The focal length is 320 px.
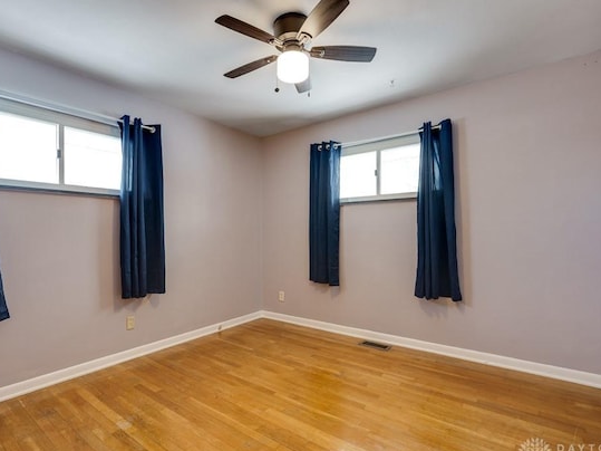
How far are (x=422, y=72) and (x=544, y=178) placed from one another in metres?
1.30

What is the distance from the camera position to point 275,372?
8.74ft

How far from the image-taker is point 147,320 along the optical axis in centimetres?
307

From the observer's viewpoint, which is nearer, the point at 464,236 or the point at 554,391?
the point at 554,391

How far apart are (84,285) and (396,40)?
10.1 feet

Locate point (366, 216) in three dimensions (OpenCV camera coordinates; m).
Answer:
(0.71, -0.10, 3.57)

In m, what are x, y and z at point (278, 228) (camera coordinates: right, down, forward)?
(-0.31, 0.04, 4.29)

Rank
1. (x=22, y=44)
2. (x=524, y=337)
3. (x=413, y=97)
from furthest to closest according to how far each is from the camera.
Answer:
(x=413, y=97) > (x=524, y=337) > (x=22, y=44)

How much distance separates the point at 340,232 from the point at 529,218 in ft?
5.68

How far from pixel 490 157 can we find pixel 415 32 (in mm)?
1310

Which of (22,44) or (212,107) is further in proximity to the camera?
(212,107)

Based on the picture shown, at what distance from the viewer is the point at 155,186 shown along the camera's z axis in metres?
3.03

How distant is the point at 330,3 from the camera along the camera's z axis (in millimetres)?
1622

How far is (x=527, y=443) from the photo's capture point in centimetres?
180

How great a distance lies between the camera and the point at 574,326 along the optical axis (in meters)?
2.57

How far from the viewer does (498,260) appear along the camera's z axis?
2.85m

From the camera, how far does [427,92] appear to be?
10.3 ft

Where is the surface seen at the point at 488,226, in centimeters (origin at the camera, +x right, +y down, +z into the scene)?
(163, 1, 290)

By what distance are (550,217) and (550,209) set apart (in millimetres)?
62

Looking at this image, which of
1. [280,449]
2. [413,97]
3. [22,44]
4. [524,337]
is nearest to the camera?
[280,449]

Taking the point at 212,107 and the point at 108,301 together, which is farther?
the point at 212,107

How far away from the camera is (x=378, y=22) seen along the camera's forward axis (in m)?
2.12

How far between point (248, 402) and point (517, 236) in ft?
8.21
